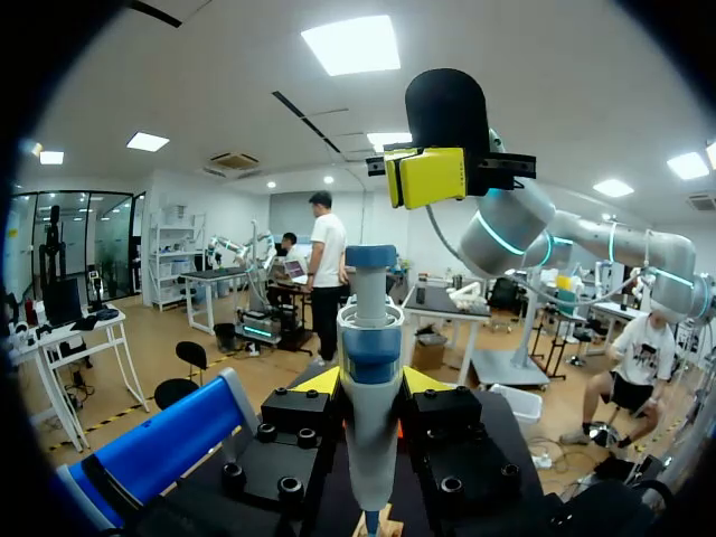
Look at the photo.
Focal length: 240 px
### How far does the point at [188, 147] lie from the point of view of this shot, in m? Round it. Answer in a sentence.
Measured from the camera, the point at [188, 147] is 2.3 metres away.

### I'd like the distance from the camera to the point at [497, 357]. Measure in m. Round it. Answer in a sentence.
The distance between the lens and the point at [497, 357] is 2.3 metres.

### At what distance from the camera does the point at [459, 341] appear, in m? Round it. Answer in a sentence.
Looking through the camera, the point at [459, 341] is about 3.0 metres away.

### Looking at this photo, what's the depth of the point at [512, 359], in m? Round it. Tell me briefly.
The camera depth at the point at [512, 359] is 2.1 metres.

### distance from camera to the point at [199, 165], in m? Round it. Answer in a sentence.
In this image, the depth of the point at [199, 165] is roughly 3.1 metres.

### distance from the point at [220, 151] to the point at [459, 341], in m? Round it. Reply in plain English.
Straight-line distance, the point at [220, 151] to the point at [459, 341]: 4.5 metres.

